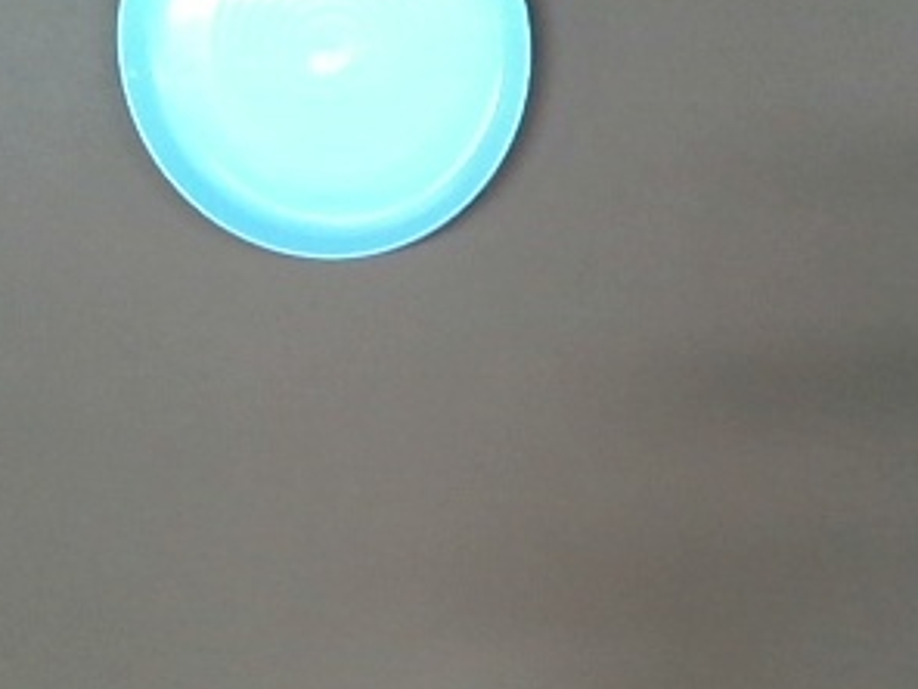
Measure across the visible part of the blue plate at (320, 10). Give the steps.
Actual size ~ 18.6 cm
Edge pixels: (119, 43), (528, 43)
Apparent size = 528 - 119 = 409 px
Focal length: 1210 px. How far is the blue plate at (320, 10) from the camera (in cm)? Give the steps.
Distance = focal length * actual size / apparent size = 1210 * 18.6 / 409 = 55.0 cm
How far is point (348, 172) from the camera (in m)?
0.564
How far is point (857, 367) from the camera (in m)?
0.582
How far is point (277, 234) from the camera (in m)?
0.565
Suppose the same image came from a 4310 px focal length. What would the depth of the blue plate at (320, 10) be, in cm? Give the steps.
Distance = focal length * actual size / apparent size = 4310 * 18.6 / 409 = 196.0 cm
